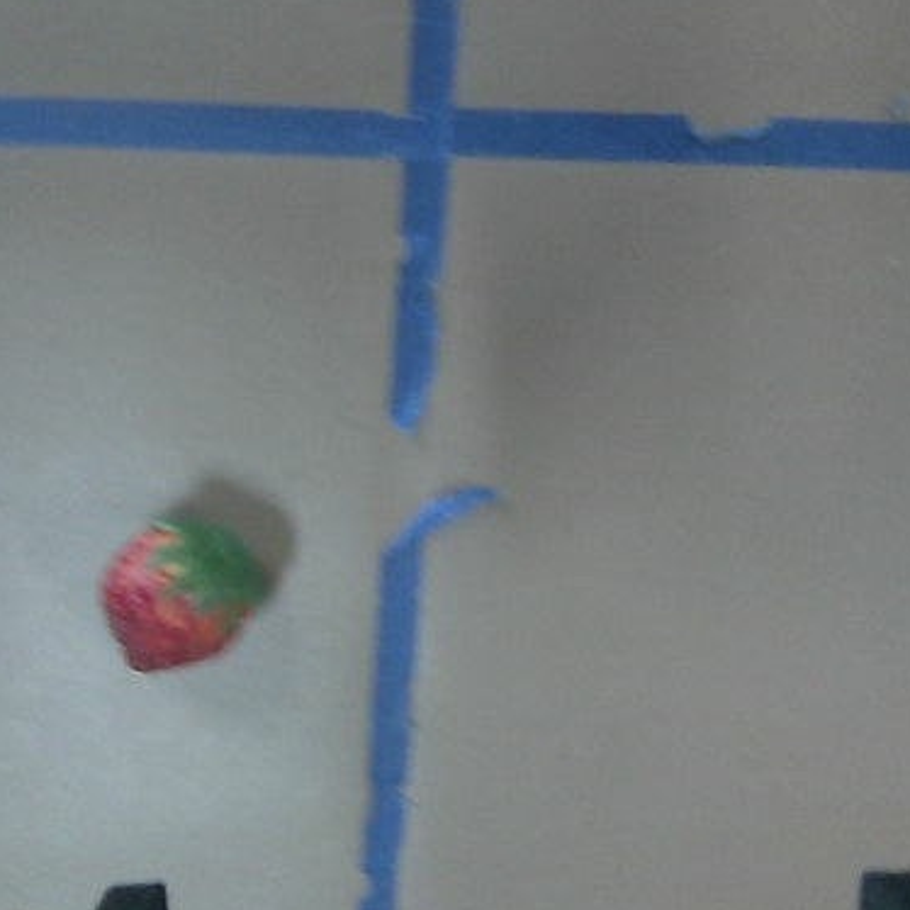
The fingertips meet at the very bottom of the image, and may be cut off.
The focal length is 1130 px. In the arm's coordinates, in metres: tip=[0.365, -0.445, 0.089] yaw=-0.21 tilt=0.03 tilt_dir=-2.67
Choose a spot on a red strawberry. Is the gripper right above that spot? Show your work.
Red strawberry: at (183, 585)
Where the gripper would land: (488, 695)
Gap right in the picture: about -0.062 m
Gap up in the picture: about 0.033 m
Picture right, in the arm's axes = (cos(yaw), sin(yaw)) = (cos(-0.21), sin(-0.21)) = (0.978, -0.208)
Picture up, in the arm's axes = (-sin(yaw), cos(yaw)) = (0.208, 0.978)
Move = gap right * picture right + gap up * picture up = -0.062 * (0.978, -0.208) + 0.033 * (0.208, 0.978) = (-0.054, 0.045) m
New position = tip + move = (0.365, -0.445) + (-0.054, 0.045) = (0.311, -0.400) m
Length of the move = sqrt((-0.054)^2 + 0.045^2) = 0.070 m
Lined up (within 0.02 m)? 0.070 >= 0.02, so no
